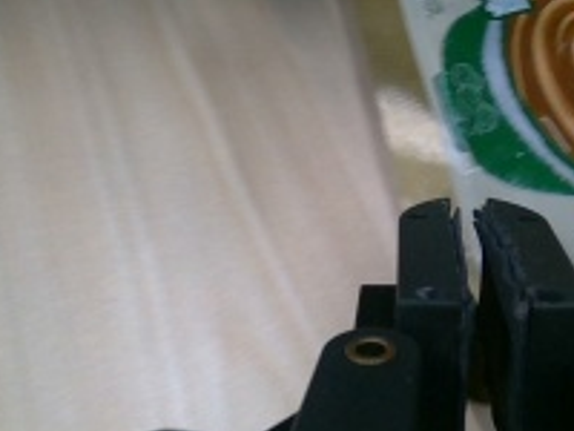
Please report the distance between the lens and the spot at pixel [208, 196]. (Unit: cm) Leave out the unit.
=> 15.1
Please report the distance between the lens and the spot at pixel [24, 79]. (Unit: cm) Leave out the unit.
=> 18.0
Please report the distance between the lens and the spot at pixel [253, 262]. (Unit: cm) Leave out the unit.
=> 14.1
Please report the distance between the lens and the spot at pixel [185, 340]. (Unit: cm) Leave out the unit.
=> 13.7
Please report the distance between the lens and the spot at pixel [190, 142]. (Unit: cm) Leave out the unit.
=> 15.9
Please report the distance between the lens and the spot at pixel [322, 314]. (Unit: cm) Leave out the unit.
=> 13.2
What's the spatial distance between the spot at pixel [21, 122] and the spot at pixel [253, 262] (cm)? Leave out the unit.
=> 7.7
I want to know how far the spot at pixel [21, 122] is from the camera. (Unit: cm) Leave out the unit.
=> 17.4
